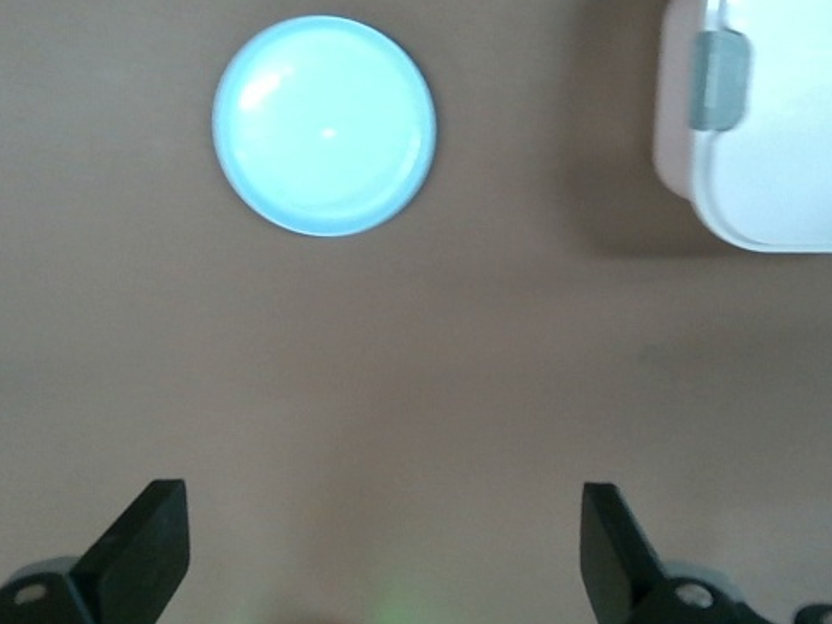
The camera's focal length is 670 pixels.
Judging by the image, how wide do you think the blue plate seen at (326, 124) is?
0.193 m
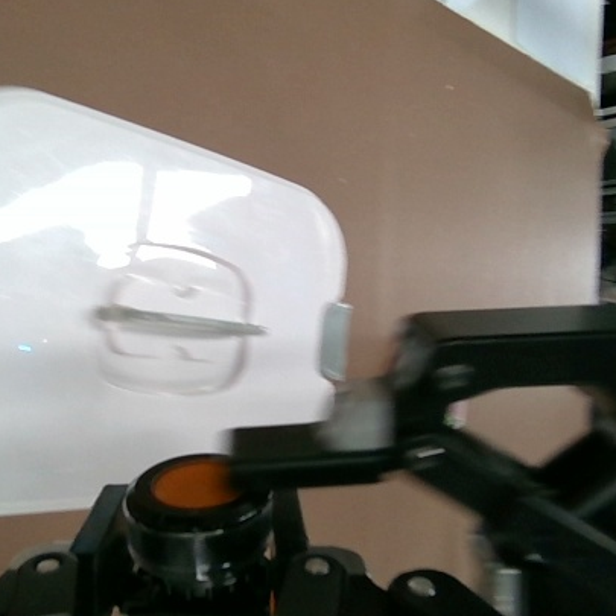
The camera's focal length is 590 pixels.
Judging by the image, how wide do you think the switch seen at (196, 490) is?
0.033 m
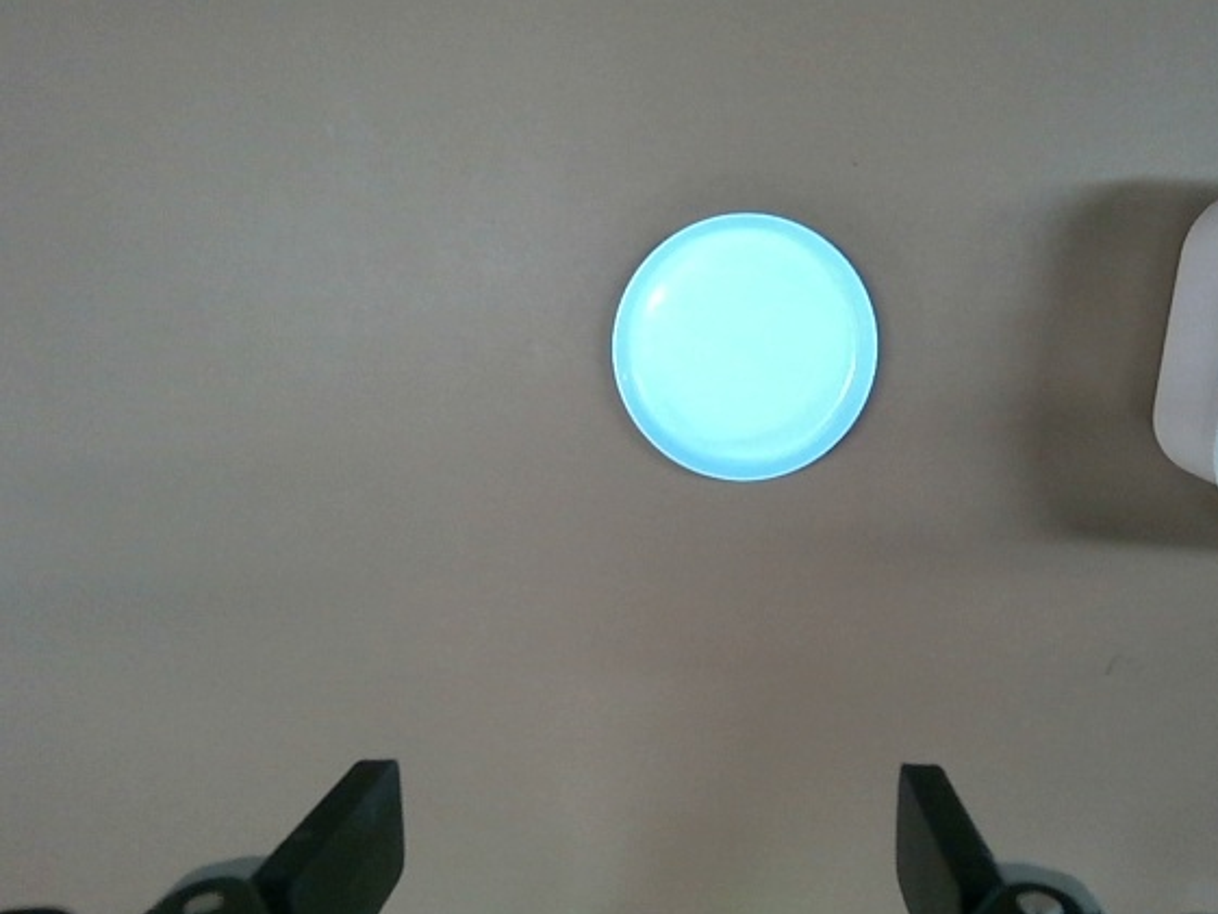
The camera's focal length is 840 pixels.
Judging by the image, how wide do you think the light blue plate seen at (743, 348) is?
0.187 m
